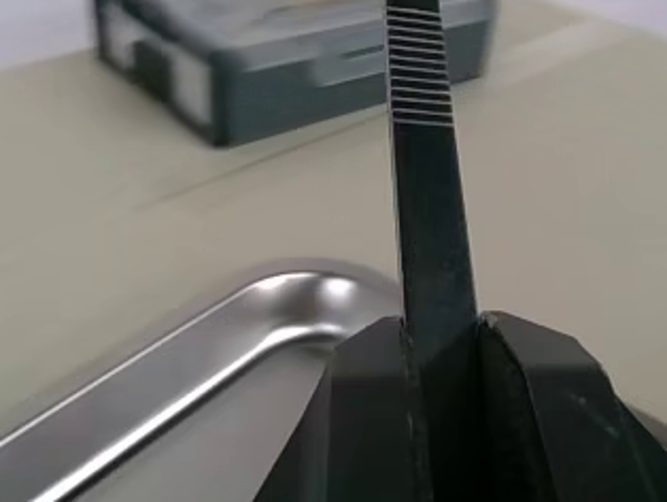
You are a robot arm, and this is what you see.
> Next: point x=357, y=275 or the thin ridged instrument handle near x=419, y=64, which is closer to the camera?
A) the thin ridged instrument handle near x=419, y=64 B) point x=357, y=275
A
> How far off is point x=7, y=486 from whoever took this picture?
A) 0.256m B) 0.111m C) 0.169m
A
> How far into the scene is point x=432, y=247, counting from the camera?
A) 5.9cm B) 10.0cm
B
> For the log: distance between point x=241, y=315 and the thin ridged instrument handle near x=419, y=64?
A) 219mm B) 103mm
A
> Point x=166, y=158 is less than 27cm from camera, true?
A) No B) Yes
A
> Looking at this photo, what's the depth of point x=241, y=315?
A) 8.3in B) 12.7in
B
